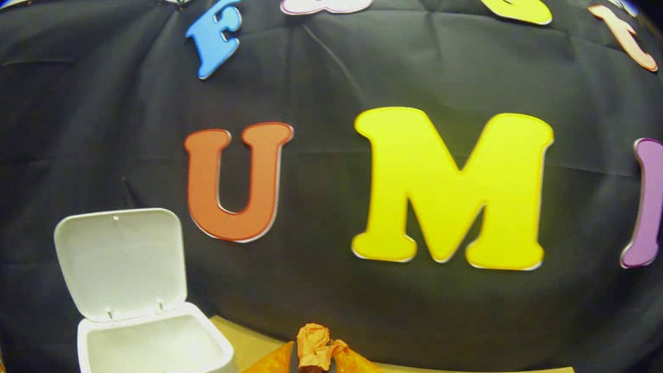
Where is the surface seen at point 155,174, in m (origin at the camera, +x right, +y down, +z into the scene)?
(-0.547, -0.062, 0.734)

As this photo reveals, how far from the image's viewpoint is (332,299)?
536 millimetres

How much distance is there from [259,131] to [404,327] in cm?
57.8

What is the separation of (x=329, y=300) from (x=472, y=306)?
30.2 centimetres

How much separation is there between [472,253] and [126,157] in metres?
1.104

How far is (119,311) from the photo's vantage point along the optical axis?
29.3 centimetres

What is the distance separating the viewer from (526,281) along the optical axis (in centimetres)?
39.3

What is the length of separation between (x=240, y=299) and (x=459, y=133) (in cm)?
66.0

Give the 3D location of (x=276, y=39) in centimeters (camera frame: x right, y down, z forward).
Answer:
(-12.6, -42.2, 58.9)

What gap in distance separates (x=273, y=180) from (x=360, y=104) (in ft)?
0.827

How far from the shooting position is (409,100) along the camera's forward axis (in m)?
0.488

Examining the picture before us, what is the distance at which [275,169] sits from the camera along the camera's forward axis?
1.883 ft

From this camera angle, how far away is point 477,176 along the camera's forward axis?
437 millimetres

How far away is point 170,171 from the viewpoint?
2.305ft

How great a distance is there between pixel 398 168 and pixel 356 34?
1.155ft

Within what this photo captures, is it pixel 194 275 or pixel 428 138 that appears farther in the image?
pixel 194 275

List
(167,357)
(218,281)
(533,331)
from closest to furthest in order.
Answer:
(167,357)
(533,331)
(218,281)

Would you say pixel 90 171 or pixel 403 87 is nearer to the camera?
pixel 403 87

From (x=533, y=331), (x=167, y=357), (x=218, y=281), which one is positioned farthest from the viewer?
(x=218, y=281)

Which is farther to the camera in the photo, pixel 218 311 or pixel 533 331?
pixel 218 311

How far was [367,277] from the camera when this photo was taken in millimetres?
509

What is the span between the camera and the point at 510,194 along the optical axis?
1.352ft

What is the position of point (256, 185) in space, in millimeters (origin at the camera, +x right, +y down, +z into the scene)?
(-165, -6, 591)
